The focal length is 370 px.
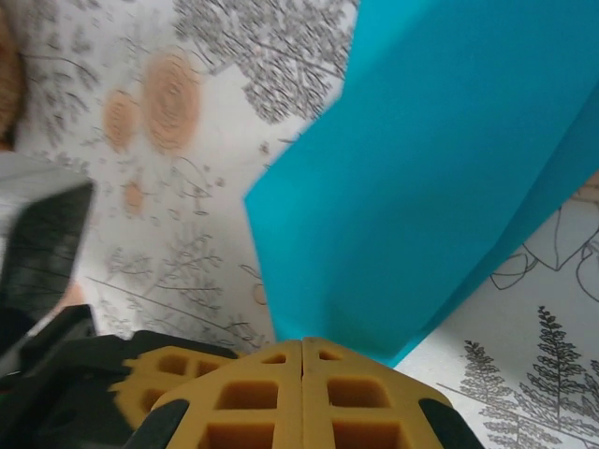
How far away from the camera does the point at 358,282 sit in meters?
0.10

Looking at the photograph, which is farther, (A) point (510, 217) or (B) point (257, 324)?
(B) point (257, 324)

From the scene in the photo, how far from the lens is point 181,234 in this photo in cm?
16.2

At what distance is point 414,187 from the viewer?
86mm

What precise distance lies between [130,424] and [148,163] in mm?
112

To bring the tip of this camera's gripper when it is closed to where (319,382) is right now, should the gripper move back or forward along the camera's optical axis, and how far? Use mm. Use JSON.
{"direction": "back", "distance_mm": 24}

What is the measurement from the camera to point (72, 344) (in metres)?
0.12

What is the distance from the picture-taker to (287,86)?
0.12 m

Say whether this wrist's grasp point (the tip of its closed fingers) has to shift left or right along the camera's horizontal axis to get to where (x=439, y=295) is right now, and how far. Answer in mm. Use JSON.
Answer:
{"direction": "right", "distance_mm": 34}

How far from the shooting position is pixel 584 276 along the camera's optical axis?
7.8 centimetres

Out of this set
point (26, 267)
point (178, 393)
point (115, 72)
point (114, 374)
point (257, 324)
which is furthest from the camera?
point (115, 72)

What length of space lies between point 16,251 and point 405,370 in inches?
4.09

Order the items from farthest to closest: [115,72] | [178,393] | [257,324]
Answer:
[115,72] > [257,324] > [178,393]

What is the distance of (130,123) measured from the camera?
173mm

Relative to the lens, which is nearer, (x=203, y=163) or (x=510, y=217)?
(x=510, y=217)

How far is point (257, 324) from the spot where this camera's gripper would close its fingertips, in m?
0.05

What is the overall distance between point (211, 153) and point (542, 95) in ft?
0.35

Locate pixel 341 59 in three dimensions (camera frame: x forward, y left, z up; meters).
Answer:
(0.104, -0.012, 0.047)

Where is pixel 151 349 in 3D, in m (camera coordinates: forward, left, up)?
(0.128, 0.052, -0.044)

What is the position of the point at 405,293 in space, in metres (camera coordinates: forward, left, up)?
(0.095, -0.027, -0.018)

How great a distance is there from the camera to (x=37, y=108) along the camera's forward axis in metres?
0.23

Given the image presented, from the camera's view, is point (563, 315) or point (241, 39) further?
point (241, 39)

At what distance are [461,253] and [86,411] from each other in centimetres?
10.7

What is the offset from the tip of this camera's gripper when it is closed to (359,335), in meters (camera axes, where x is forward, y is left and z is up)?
(0.008, -0.016, 0.003)

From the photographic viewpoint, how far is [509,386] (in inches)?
3.55

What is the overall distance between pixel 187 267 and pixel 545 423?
13.5 centimetres

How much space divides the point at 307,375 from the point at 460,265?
0.04 meters
